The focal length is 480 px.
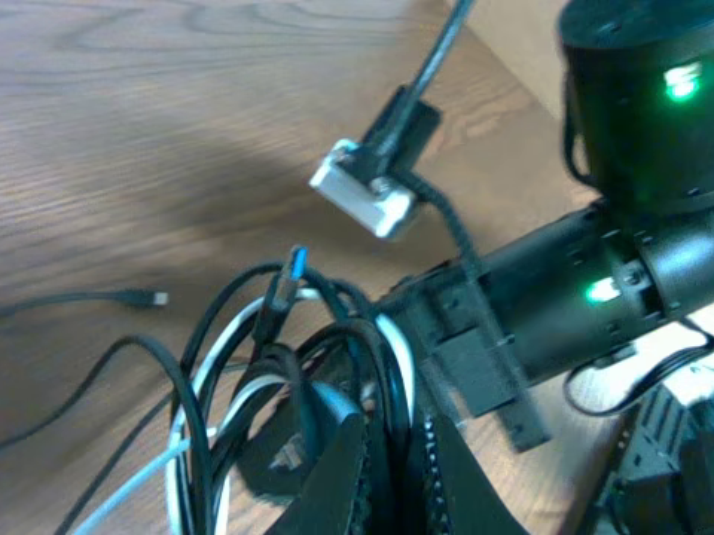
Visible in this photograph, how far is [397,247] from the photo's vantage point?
508 millimetres

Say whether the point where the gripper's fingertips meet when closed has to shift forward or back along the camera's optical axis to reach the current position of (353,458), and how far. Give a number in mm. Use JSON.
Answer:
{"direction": "back", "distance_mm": 22}

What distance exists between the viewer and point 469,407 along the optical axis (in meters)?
0.148

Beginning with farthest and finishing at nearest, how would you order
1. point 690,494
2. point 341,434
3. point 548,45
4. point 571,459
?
point 548,45
point 571,459
point 690,494
point 341,434

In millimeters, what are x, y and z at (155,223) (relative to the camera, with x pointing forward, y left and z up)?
(403, 161, 35)

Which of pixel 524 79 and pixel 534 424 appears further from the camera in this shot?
pixel 524 79

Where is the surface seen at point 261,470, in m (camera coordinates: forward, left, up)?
(0.165, 0.032, -0.068)

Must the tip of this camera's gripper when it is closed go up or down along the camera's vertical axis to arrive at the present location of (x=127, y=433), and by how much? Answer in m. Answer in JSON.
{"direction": "down", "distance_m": 0.071}

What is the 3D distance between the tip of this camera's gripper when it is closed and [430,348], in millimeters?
58

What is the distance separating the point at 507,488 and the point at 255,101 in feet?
1.503

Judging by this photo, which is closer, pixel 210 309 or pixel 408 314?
pixel 408 314

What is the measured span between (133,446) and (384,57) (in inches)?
23.59

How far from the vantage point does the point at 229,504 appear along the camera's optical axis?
0.318 metres

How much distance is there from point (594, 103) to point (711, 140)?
0.032m

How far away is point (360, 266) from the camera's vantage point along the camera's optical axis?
0.473m

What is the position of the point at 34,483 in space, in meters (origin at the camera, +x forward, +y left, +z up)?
(0.285, 0.180, -0.121)

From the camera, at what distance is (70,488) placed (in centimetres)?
29.0

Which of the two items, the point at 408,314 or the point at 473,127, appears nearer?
the point at 408,314

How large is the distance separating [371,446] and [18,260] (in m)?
0.349

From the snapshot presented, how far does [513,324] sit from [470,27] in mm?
879

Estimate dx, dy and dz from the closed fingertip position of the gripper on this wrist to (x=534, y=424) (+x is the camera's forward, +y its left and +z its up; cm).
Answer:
(5.0, -4.7, -1.4)

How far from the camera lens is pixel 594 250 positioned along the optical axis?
0.161 metres

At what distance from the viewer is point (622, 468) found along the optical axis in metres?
0.434

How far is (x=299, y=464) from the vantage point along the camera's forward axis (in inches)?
6.25

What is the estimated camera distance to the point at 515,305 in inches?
6.50

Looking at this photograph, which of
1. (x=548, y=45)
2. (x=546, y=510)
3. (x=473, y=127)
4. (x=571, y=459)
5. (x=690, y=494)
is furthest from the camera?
(x=548, y=45)

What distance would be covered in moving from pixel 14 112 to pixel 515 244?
0.412 m
